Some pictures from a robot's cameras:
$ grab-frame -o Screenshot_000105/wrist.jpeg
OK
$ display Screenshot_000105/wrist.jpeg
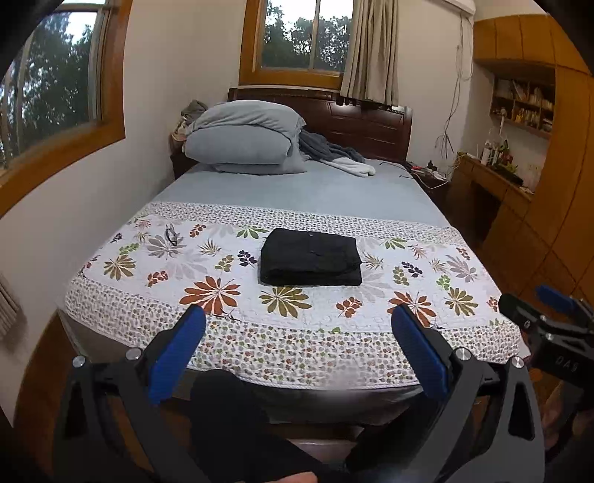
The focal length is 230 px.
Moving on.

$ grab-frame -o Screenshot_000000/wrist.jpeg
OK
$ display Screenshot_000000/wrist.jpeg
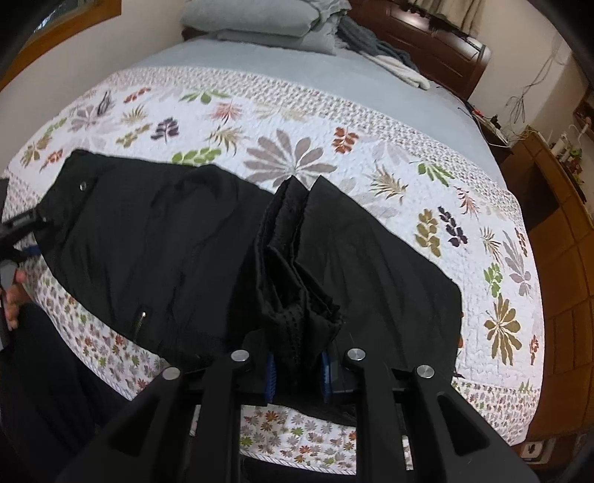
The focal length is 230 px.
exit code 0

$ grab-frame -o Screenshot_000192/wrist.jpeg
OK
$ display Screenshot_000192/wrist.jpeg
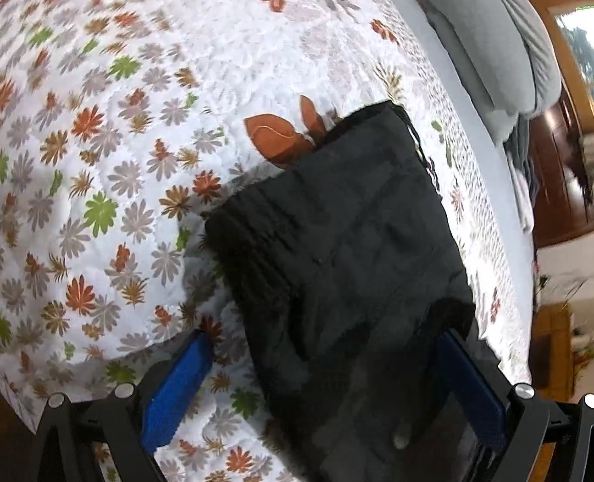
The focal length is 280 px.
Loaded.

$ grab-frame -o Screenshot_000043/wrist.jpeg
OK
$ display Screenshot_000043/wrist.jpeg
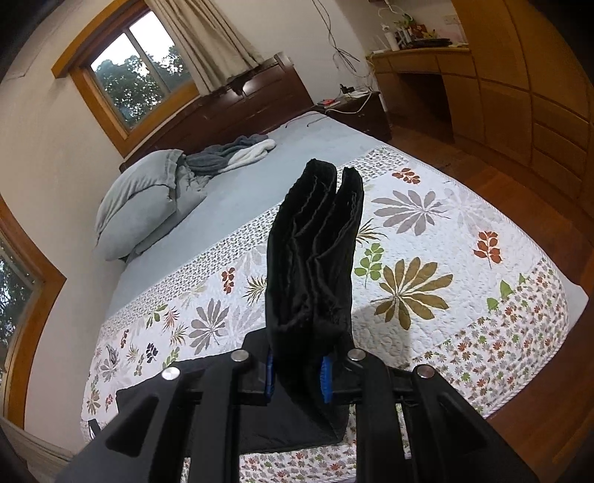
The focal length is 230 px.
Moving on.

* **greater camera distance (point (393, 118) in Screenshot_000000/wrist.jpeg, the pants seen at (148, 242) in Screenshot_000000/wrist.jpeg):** Point (393, 118) in Screenshot_000000/wrist.jpeg.
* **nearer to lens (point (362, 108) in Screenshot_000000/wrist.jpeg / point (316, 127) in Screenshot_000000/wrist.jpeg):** Point (316, 127) in Screenshot_000000/wrist.jpeg.
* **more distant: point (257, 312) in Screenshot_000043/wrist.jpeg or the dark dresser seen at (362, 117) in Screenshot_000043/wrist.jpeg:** The dark dresser seen at (362, 117) in Screenshot_000043/wrist.jpeg.
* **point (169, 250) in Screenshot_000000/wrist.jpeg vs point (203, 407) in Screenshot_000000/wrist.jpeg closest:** Point (203, 407) in Screenshot_000000/wrist.jpeg.
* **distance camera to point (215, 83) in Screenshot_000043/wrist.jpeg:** 4 feet.
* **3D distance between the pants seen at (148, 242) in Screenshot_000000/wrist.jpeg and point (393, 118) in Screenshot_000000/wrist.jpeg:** 2 feet.
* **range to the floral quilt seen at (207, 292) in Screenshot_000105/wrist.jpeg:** 2 feet.
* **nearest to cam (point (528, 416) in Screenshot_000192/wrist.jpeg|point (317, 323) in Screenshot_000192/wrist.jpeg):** Point (528, 416) in Screenshot_000192/wrist.jpeg.
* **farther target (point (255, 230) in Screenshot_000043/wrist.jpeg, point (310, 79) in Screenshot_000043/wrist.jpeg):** Point (310, 79) in Screenshot_000043/wrist.jpeg.
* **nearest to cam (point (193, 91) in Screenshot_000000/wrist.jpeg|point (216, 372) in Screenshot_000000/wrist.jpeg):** Point (216, 372) in Screenshot_000000/wrist.jpeg.
